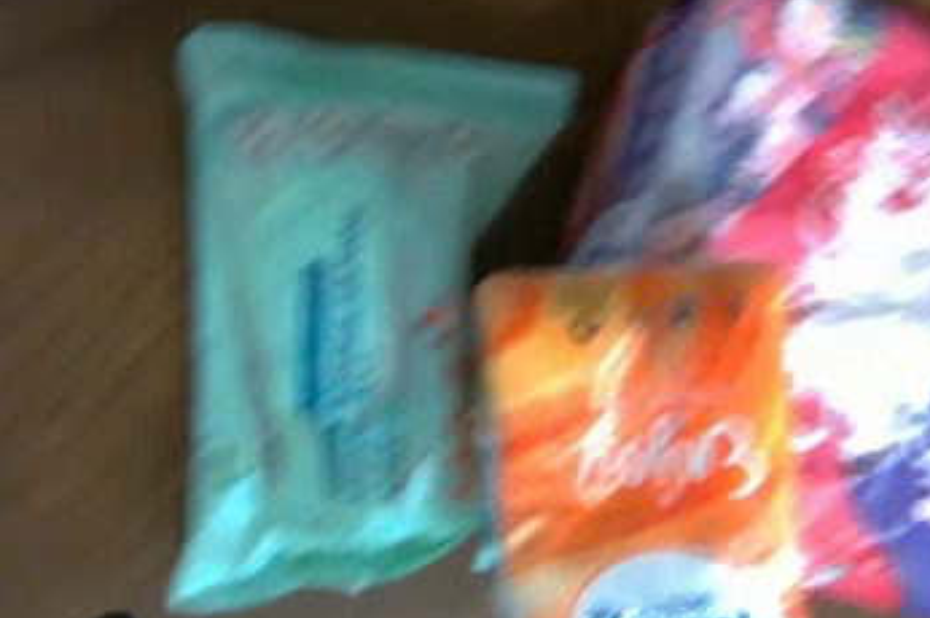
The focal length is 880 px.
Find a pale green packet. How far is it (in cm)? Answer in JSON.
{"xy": [369, 146], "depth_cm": 18.1}
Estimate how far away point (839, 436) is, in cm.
18.4
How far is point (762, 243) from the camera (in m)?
0.181
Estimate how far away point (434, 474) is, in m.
0.187
